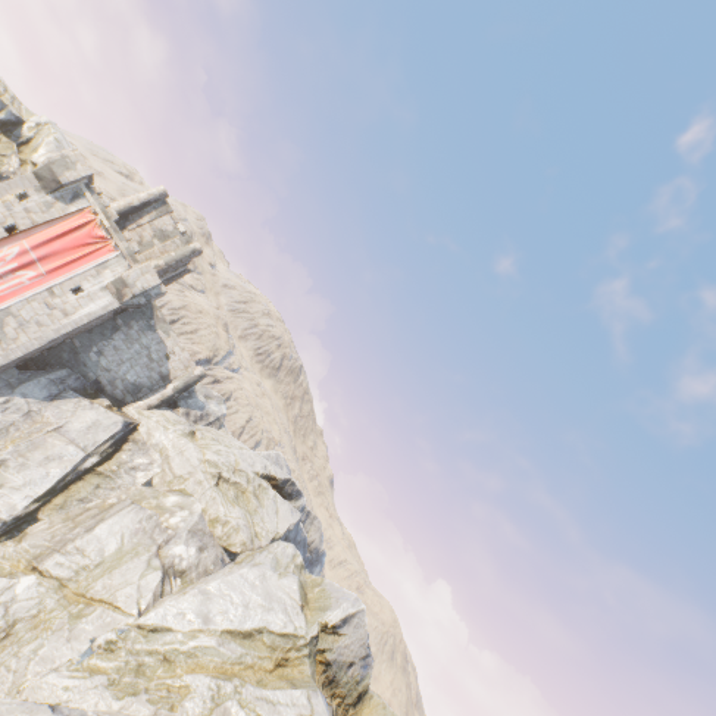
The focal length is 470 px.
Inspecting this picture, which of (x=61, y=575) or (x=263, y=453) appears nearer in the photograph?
(x=61, y=575)

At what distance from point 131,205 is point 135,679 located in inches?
1196

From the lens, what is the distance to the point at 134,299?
29343 mm

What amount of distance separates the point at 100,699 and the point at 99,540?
302 inches

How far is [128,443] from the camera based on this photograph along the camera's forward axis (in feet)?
94.6

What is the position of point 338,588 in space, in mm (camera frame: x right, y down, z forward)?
(-1146, 12345, 24267)

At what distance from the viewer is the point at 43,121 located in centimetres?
3197

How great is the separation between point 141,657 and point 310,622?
25.0ft

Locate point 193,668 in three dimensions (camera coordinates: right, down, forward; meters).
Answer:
(-6.76, 12.63, 17.90)

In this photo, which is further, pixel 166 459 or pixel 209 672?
pixel 166 459

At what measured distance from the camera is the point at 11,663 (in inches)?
630

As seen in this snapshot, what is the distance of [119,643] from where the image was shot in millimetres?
17237

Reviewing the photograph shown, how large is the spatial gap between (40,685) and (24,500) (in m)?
11.1

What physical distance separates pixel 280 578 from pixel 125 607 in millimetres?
7179

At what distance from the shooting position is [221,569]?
22.9 m

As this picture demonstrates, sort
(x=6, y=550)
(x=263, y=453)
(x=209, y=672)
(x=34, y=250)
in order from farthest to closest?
(x=263, y=453) → (x=34, y=250) → (x=6, y=550) → (x=209, y=672)

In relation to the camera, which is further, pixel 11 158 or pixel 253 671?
pixel 11 158

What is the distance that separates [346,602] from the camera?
905 inches

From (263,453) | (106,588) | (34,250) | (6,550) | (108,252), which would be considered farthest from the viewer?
(263,453)

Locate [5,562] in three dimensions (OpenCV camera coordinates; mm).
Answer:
(-16719, 9661, 20487)

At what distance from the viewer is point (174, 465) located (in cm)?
2861

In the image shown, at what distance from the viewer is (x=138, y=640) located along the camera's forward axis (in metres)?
17.8

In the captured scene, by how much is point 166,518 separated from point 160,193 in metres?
24.2
